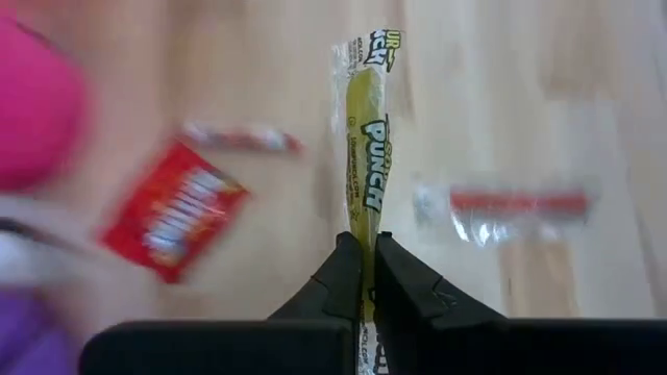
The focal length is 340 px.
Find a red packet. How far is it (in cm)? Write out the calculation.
Pixel: (181, 207)
Opposite edges: (142, 263), (211, 166)
Span in pixels = √((211 - 142)² + (263 - 166)²) = 119 px
Real span ≈ 7.4 cm
Distance = focal length · real span / span in pixels = 340 · 7.4 / 119 = 21.1 cm
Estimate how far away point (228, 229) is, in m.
0.22
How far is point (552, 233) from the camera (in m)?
0.20
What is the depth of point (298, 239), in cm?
21.3
